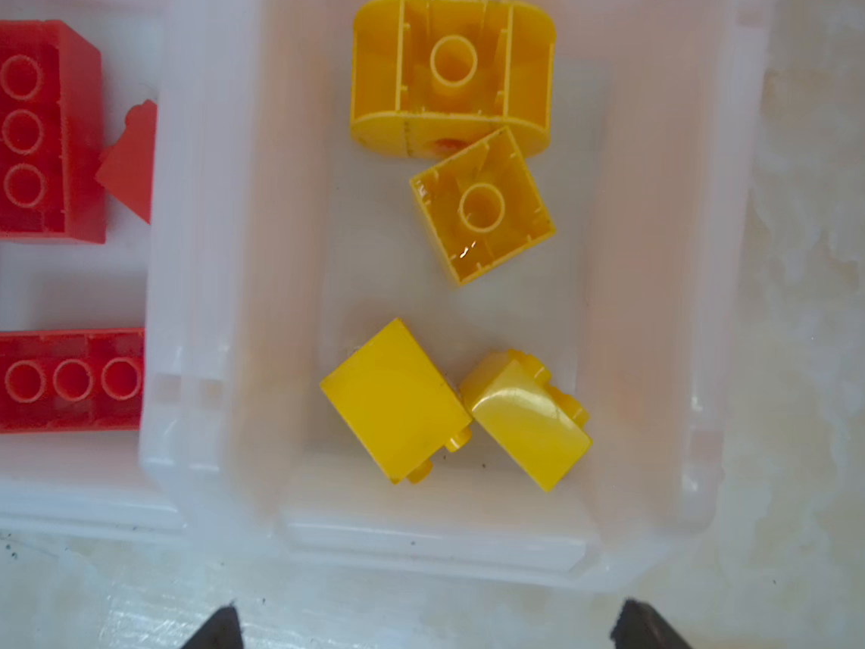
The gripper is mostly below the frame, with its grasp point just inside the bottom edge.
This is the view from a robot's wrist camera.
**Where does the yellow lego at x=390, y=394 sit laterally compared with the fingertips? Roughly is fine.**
1 centimetre left

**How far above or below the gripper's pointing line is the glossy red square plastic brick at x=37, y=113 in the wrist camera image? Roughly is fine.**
8 centimetres up

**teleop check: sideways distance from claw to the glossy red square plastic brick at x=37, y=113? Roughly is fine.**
13 centimetres left

